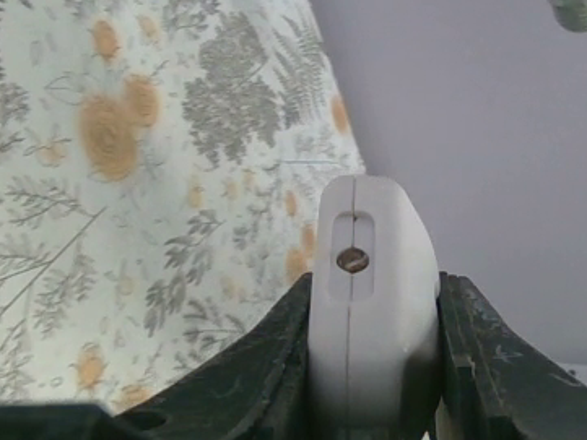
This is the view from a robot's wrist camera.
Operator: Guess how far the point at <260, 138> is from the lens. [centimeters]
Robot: ~54.2 cm
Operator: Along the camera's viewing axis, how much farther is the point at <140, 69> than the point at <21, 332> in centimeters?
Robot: ~10.6 cm
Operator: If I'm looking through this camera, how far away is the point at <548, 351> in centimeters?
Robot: ~82.7 cm
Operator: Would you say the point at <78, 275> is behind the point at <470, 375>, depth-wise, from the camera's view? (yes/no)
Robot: yes
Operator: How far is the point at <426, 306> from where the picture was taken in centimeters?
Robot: ~11.0 cm
